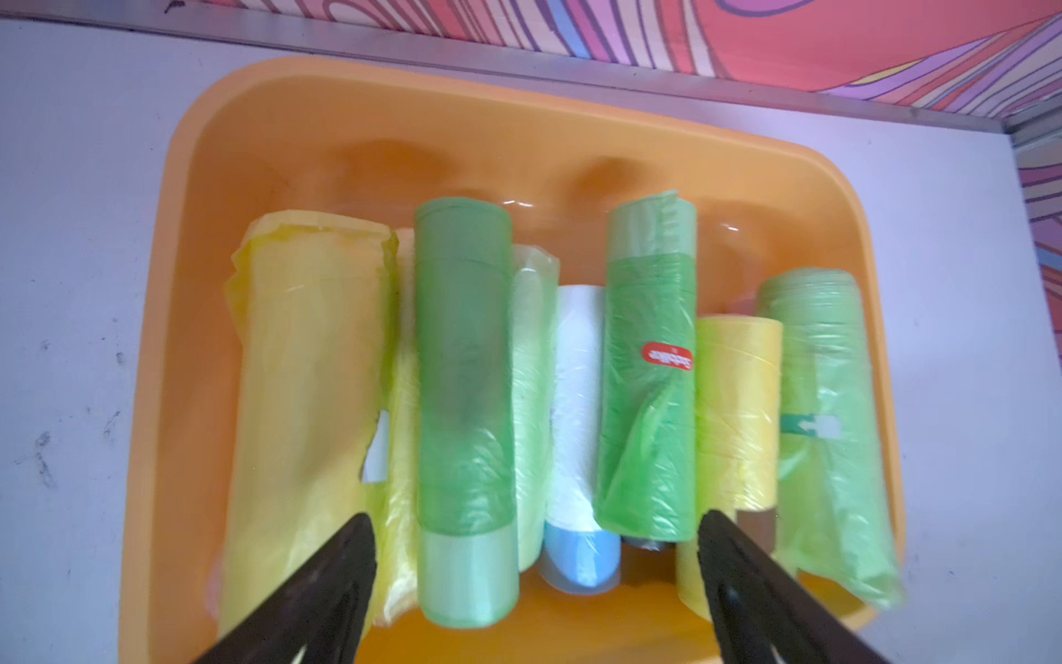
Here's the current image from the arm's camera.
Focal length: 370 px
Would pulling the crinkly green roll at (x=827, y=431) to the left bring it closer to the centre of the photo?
Yes
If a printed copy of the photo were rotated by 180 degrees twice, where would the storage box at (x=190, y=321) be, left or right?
Left
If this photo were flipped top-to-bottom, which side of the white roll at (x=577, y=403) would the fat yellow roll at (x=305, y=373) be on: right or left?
Left
